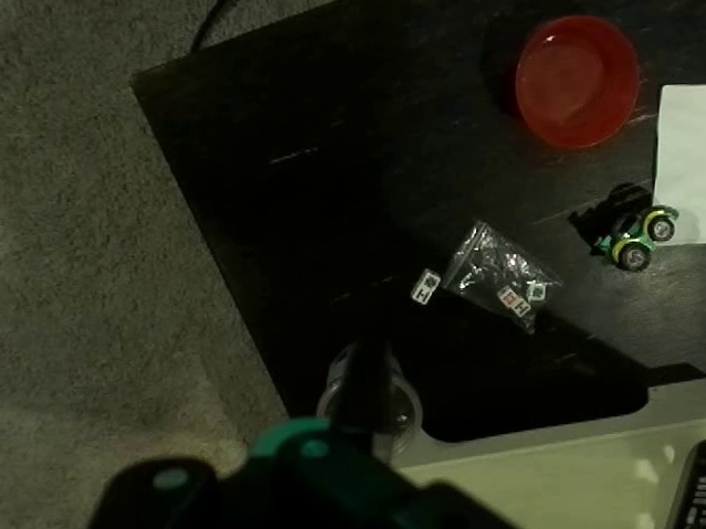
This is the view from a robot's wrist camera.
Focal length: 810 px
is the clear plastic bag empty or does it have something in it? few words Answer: Has small printed blocks inside
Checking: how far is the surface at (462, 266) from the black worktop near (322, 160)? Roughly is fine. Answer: 180 millimeters
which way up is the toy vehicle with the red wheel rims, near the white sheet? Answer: The toy vehicle near the white sheet has grey rims, not red ones.
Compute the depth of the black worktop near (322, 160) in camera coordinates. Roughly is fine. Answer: Roughly 806 millimeters from the viewpoint.
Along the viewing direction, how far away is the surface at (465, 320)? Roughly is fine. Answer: The depth is 858 millimeters.
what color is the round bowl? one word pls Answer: Red
